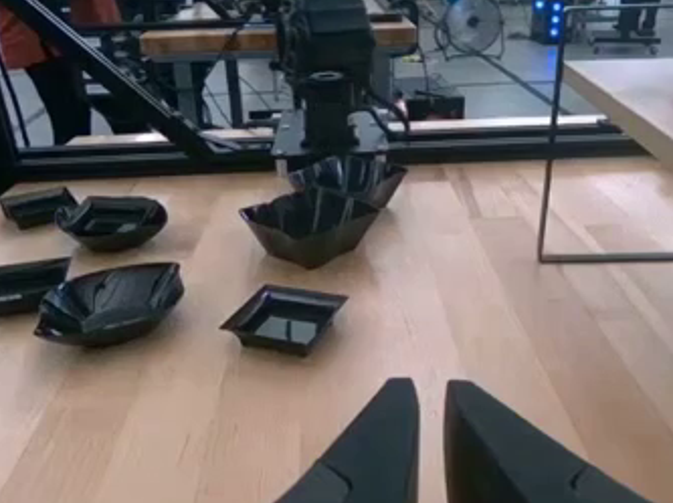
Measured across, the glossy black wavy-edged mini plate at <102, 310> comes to 9.1 cm.
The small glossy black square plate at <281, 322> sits 42.9 cm from the camera.
